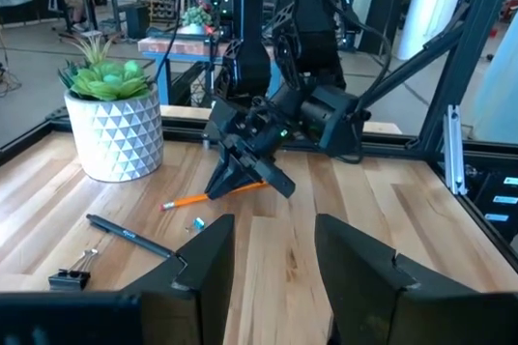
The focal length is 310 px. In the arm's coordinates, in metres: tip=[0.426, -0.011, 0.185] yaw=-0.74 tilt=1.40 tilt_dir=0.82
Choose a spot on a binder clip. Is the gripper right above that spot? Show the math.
Binder clip: pixel (69, 280)
Going straight down, the gripper lands: below the image
Gap right in the image ≈ -0.185 m
Gap up in the image ≈ 0.132 m
Image right, in the arm's axes = (cos(yaw), sin(yaw)) = (cos(-0.74), sin(-0.74)) = (0.738, -0.674)
Image up, in the arm's axes = (-sin(yaw), cos(yaw)) = (0.674, 0.738)
Move = gap right * image right + gap up * image up = -0.185 * (0.738, -0.674) + 0.132 * (0.674, 0.738) = (-0.048, 0.222) m
New position = tip + move = (0.426, -0.011) + (-0.048, 0.222) = (0.378, 0.211) m
Distance to move = sqrt((-0.048)^2 + 0.222^2) = 0.227 m
Lined up (within 0.02 m)? 0.227 >= 0.02, so no
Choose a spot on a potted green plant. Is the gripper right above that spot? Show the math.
Potted green plant: pixel (111, 92)
Going straight down, the gripper lands: below the image
Gap right in the image ≈ -0.195 m
Gap up in the image ≈ 0.327 m
Image right, in the arm's axes = (cos(yaw), sin(yaw)) = (cos(-0.74), sin(-0.74)) = (0.738, -0.674)
Image up, in the arm's axes = (-sin(yaw), cos(yaw)) = (0.674, 0.738)
Move = gap right * image right + gap up * image up = -0.195 * (0.738, -0.674) + 0.327 * (0.674, 0.738) = (0.076, 0.373) m
New position = tip + move = (0.426, -0.011) + (0.076, 0.373) = (0.502, 0.362) m
Distance to move = sqrt(0.076^2 + 0.373^2) = 0.381 m
Lined up (within 0.02 m)? 0.381 >= 0.02, so no
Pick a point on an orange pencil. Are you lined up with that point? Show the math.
Orange pencil: pixel (185, 201)
Going straight down, the gripper lands: below the image
Gap right in the image ≈ -0.098 m
Gap up in the image ≈ 0.282 m
Image right, in the arm's axes = (cos(yaw), sin(yaw)) = (cos(-0.74), sin(-0.74)) = (0.738, -0.674)
Image up, in the arm's axes = (-sin(yaw), cos(yaw)) = (0.674, 0.738)
Move = gap right * image right + gap up * image up = -0.098 * (0.738, -0.674) + 0.282 * (0.674, 0.738) = (0.118, 0.274) m
New position = tip + move = (0.426, -0.011) + (0.118, 0.274) = (0.544, 0.263) m
Distance to move = sqrt(0.118^2 + 0.274^2) = 0.298 m
Lined up (within 0.02 m)? 0.298 >= 0.02, so no
